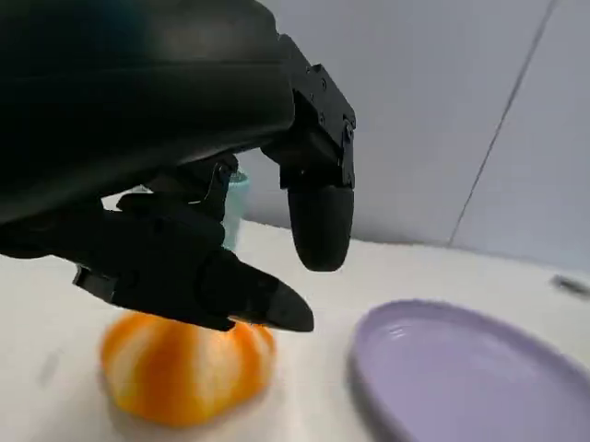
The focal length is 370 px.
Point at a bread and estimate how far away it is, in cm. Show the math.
Location: (185, 373)
Opposite edges: (100, 365), (270, 380)
Size in pixels = √((270 − 100)² + (380 − 365)²) = 171 px
Actual size ≈ 10.9 cm
Depth = focal length × actual size / size in pixels = 370 × 10.9 / 171 = 23.6 cm
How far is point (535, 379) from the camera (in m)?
0.30
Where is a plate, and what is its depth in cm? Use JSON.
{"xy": [470, 378], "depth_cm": 29.6}
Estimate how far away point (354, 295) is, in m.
0.39
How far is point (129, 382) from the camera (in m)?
0.21
